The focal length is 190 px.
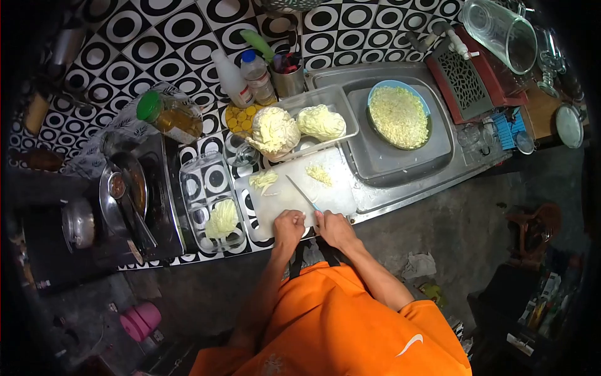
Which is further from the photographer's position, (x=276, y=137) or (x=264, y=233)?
(x=264, y=233)

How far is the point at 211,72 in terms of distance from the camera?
422 mm

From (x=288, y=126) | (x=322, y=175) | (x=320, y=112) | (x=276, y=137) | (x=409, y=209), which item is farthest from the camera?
(x=409, y=209)

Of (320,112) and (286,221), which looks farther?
(286,221)

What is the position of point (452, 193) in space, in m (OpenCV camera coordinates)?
(1.298, 0.038, 1.287)

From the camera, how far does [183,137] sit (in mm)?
499

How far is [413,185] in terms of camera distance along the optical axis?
1.803ft

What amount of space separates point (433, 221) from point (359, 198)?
1236 millimetres

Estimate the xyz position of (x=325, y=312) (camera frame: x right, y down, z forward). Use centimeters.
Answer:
(4.6, 23.3, 30.7)

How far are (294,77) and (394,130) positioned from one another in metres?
0.297

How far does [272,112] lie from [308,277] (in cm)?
37.3

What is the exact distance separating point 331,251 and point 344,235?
0.390ft

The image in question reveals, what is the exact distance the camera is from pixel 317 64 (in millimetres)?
530

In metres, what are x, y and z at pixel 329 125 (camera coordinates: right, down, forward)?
(0.063, -0.144, 0.420)

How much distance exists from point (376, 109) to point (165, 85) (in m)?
0.569

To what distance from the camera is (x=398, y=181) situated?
609 millimetres

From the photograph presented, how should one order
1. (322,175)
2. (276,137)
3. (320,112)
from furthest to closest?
(322,175), (320,112), (276,137)

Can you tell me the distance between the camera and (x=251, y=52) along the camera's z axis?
0.345m

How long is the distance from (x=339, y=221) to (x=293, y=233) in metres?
0.115

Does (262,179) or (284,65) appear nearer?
(284,65)

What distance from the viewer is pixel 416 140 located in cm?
43.5

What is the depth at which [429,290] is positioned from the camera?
1.166m

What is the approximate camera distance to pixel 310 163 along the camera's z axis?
0.540 m
